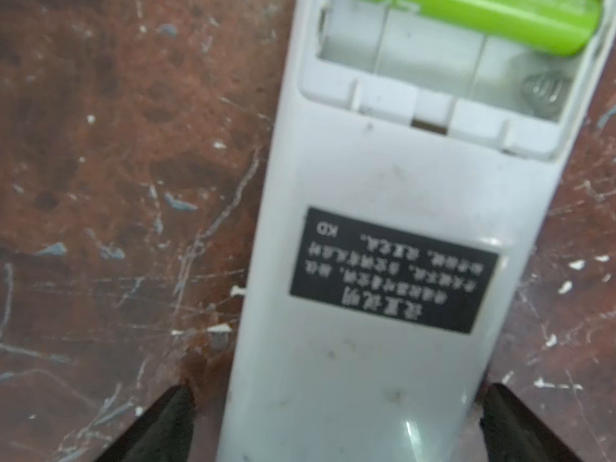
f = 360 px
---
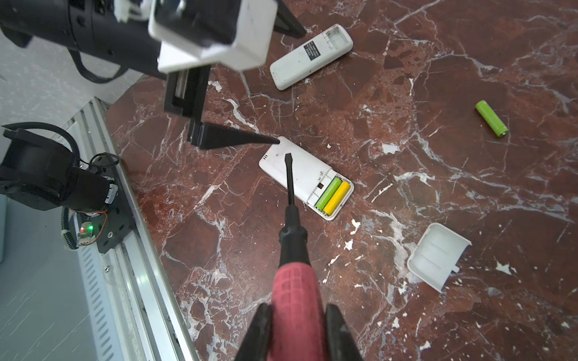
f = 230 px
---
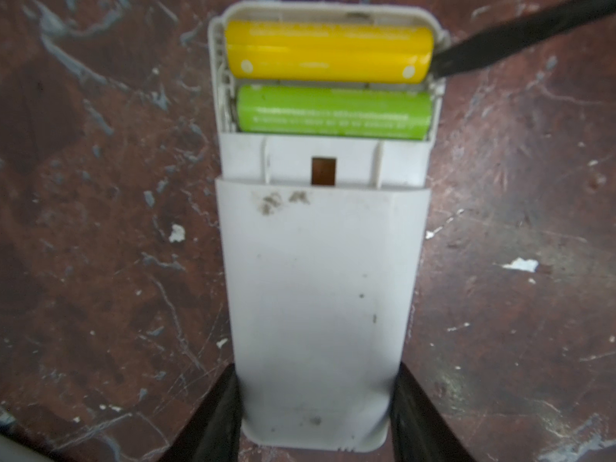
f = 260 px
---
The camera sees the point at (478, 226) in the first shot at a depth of 65mm.
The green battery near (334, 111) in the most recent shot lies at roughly 57mm from the camera.
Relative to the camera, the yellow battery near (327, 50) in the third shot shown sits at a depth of 53mm.
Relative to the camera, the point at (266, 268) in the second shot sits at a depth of 289mm.
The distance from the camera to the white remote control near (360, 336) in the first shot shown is 73mm.
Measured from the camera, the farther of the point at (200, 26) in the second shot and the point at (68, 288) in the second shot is the point at (68, 288) in the second shot.
